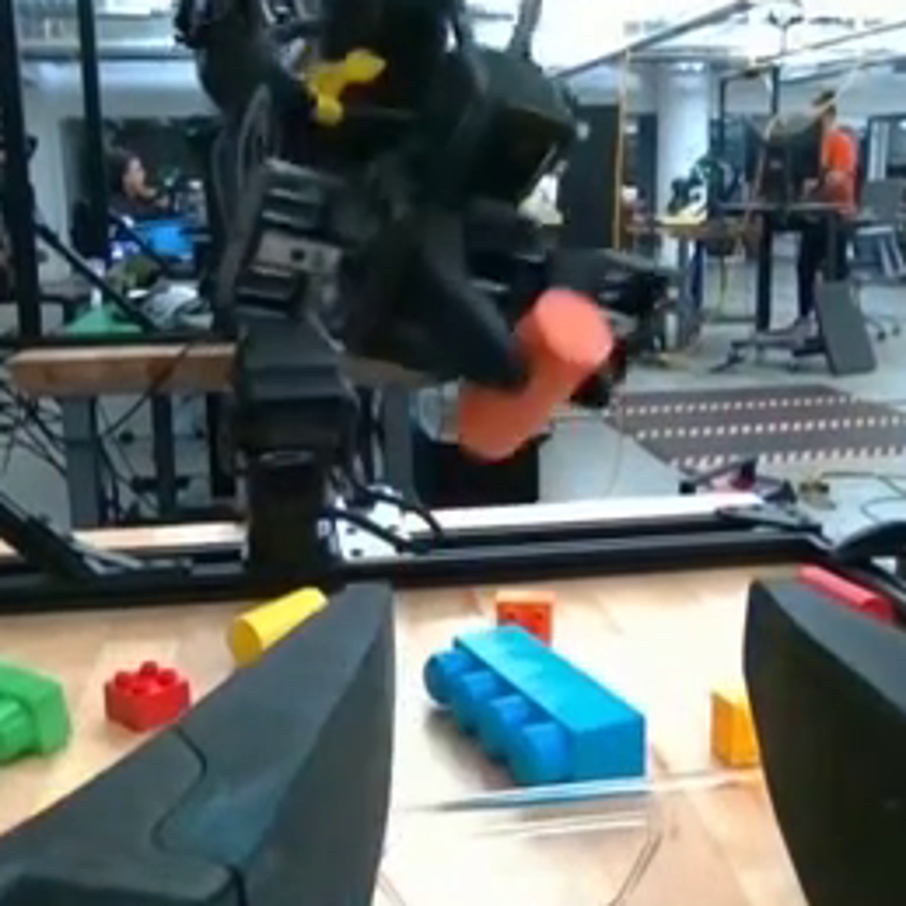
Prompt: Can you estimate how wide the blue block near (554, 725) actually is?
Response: 5.9 cm.

